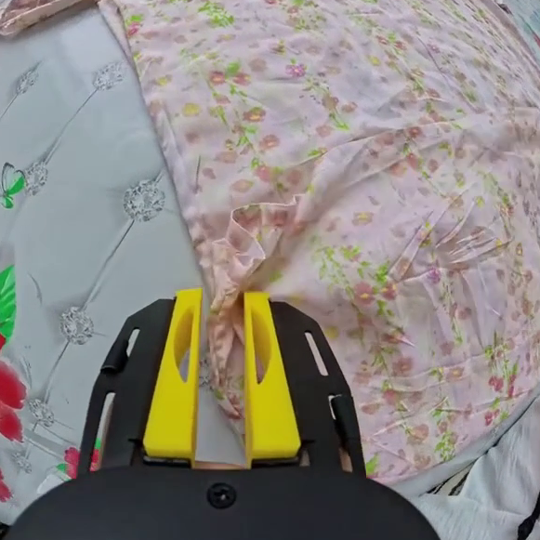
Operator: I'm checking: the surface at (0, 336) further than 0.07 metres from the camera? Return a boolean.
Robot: True
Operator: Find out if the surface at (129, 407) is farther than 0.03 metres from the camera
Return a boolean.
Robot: True
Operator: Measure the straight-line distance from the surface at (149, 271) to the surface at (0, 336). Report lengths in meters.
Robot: That's roughly 0.176 metres.
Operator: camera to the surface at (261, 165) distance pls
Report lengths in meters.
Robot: 0.173 metres or so.
